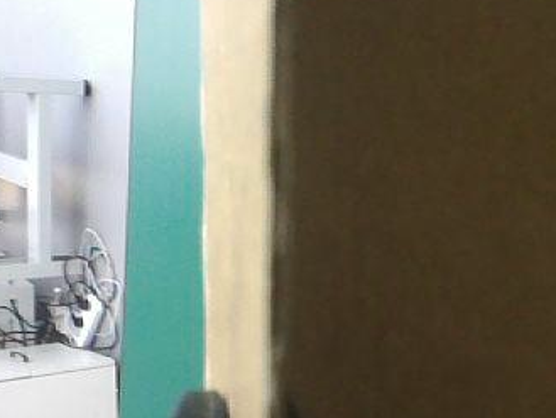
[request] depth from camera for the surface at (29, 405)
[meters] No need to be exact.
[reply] 2.0 meters
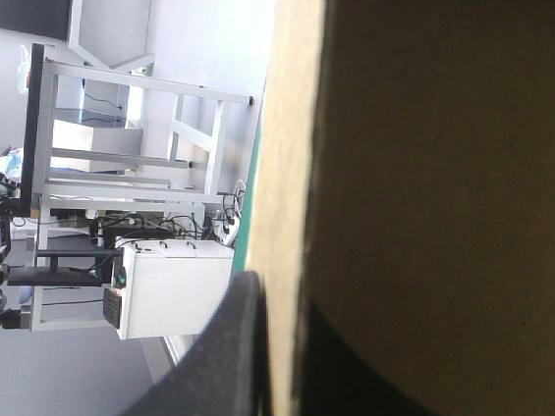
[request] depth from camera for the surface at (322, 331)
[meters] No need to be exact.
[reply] 0.1 meters
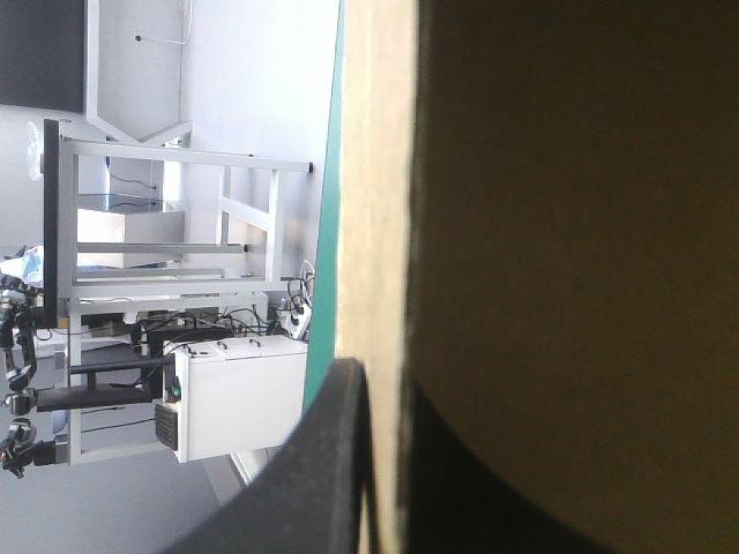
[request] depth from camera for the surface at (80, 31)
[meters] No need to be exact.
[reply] 3.3 meters
